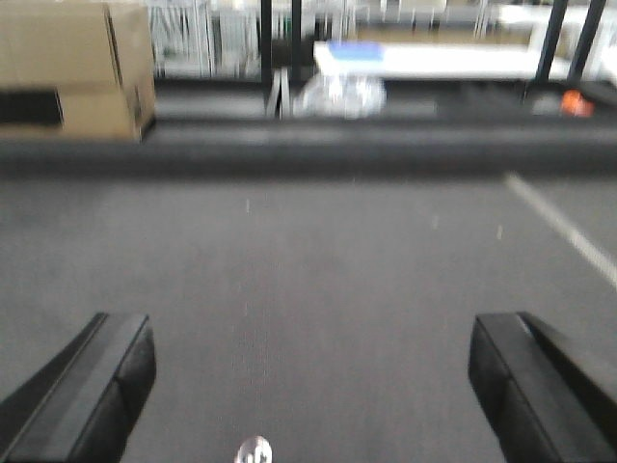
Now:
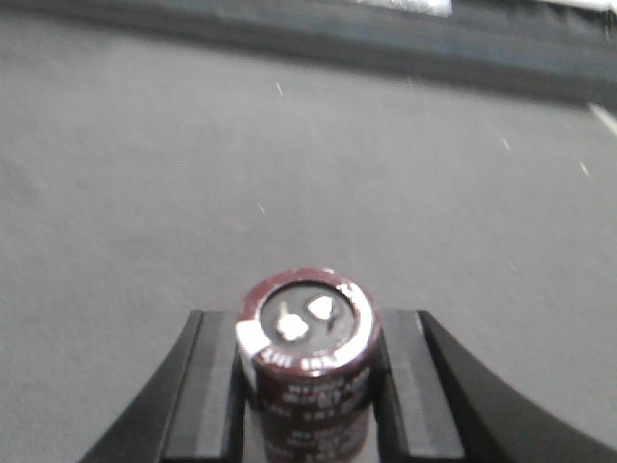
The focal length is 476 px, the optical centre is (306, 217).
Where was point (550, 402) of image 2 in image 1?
hidden
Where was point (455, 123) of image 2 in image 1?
[393, 211]
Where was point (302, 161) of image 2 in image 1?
[273, 265]
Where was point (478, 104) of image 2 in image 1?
[411, 190]
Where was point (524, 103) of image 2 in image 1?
[449, 183]
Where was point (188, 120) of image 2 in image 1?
[178, 246]
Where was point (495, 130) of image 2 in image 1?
[426, 211]
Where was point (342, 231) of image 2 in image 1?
[310, 317]
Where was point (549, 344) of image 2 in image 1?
hidden
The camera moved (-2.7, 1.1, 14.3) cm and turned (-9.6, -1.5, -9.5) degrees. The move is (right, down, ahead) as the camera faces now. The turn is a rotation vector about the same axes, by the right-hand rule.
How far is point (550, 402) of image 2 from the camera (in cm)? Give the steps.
Same point in image 1: hidden, so can't triangulate
Depth ~ 35.0 cm
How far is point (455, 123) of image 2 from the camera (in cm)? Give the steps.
Same point in image 1: (393, 211)
Lens distortion: small
Corrected for the turn = (393, 211) rotated by (9.6, 1.5, 9.5) degrees = (414, 146)
Shift in x = 414 - 455 = -41 px
Pixels from centre = 414 - 306 = 108 px
Depth = (focal length * move right - pixels from centre * move ahead) / shift = (476 * (-2.7) - 108 * 14.3) / (-41) = (-1285.2 - 1544.4) / (-41) = -2829.6 / (-41) = 69.0 cm
